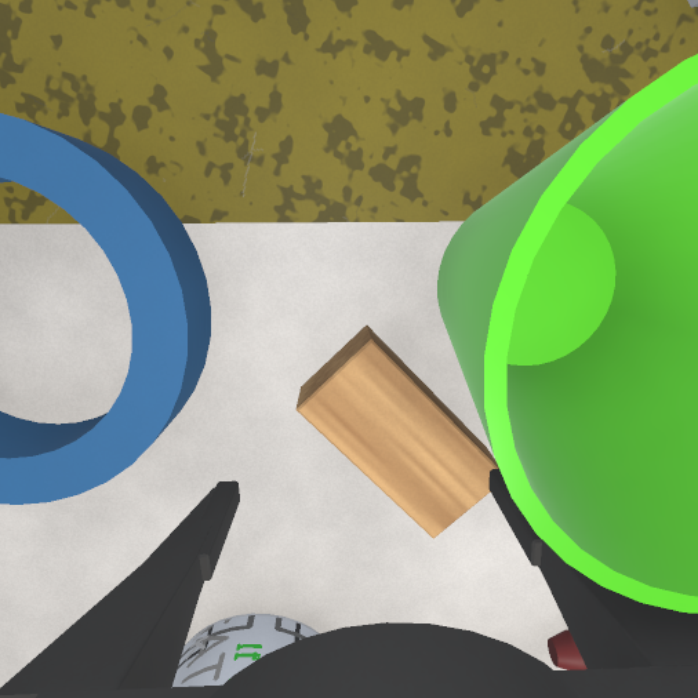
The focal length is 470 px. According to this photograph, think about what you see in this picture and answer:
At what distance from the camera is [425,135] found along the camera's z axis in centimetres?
13.6

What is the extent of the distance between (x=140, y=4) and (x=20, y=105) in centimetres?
4.4

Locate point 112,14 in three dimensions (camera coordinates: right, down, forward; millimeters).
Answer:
(-65, -91, 126)

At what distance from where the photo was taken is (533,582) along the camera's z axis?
174 millimetres

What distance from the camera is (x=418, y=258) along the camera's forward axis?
0.472 ft

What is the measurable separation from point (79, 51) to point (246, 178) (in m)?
0.055

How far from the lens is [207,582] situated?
0.170 m

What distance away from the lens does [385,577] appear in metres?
0.172

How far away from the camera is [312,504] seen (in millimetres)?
164

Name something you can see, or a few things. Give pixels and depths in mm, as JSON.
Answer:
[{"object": "block", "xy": [397, 432], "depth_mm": 134}, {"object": "cup", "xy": [614, 340], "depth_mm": 138}]

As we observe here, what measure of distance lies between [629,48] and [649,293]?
0.227ft

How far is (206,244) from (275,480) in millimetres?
81

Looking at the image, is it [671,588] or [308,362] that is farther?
[308,362]

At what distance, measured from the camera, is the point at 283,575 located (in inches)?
6.71

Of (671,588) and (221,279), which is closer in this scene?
(671,588)

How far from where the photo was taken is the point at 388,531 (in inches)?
6.57

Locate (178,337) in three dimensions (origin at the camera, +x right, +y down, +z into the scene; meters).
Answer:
(-0.045, -0.003, 0.123)
